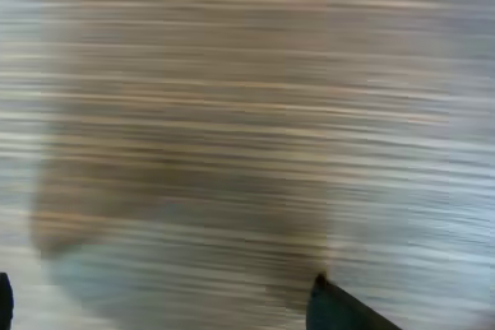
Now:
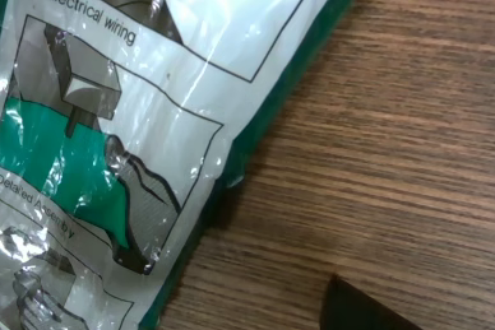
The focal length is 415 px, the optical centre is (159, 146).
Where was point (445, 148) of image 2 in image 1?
out of view
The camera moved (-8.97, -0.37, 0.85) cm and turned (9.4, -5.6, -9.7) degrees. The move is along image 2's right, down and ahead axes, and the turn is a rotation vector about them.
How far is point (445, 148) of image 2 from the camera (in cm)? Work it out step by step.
Match in image 1: out of view, so can't triangulate
Depth by eye: about 8.0 cm
